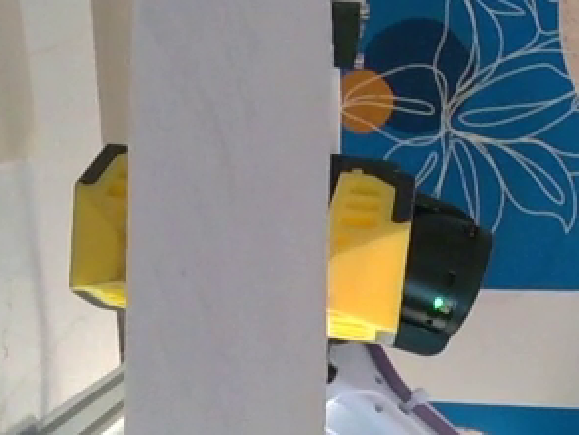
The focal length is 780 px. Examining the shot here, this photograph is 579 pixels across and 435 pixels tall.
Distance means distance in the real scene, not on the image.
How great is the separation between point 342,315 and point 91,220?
8.1cm

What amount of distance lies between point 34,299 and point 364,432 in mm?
370

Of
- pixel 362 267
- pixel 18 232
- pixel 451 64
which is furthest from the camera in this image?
pixel 451 64

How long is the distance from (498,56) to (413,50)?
0.270 feet

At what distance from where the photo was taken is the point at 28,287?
66.9 cm

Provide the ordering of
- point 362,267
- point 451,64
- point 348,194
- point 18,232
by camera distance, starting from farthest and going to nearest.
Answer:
point 451,64
point 18,232
point 348,194
point 362,267

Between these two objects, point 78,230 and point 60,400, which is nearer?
point 78,230

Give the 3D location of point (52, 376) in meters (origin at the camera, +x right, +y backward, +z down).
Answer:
(-0.216, -0.703, 0.145)

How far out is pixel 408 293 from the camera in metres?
0.366

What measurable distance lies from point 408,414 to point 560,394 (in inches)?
16.91

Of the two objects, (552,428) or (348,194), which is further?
(552,428)

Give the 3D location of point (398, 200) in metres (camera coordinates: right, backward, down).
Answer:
(0.035, -0.254, -0.005)

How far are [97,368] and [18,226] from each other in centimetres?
19.6

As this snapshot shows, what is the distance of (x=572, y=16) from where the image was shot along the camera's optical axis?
742 mm

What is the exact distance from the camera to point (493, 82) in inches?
30.18

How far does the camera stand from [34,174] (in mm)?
684

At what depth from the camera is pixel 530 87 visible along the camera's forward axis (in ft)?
2.491

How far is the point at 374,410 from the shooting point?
16.58 inches

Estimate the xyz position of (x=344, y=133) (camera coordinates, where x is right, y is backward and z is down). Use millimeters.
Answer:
(57, -804, -85)

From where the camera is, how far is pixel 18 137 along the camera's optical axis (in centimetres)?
66.3

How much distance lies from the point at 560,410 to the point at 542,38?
0.378m

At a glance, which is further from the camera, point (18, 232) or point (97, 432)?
point (97, 432)

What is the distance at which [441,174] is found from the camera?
786mm
